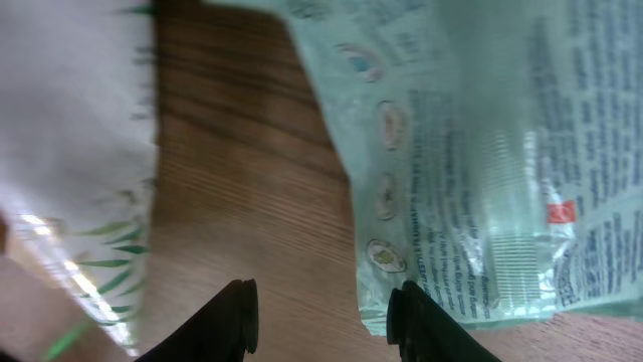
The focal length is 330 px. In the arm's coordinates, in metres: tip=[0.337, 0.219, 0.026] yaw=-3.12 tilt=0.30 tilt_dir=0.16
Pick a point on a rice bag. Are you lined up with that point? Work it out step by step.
Rice bag: at (78, 124)
Where the gripper would land: (345, 231)
Error right in the picture ~ -0.078 m
Error up in the picture ~ 0.045 m
Picture right, in the arm's axes = (cos(yaw), sin(yaw)) = (cos(-3.12), sin(-3.12)) = (-1.000, -0.022)
Picture up, in the arm's axes = (-sin(yaw), cos(yaw)) = (0.022, -1.000)
Move = error right * picture right + error up * picture up = -0.078 * (-1.000, -0.022) + 0.045 * (0.022, -1.000) = (0.079, -0.043) m
Goal = tip + move = (0.337, 0.219) + (0.079, -0.043) = (0.416, 0.176) m
Distance to move = sqrt(0.079**2 + (-0.043)**2) = 0.090 m
Lined up (within 0.02 m)? 0.090 >= 0.02, so no
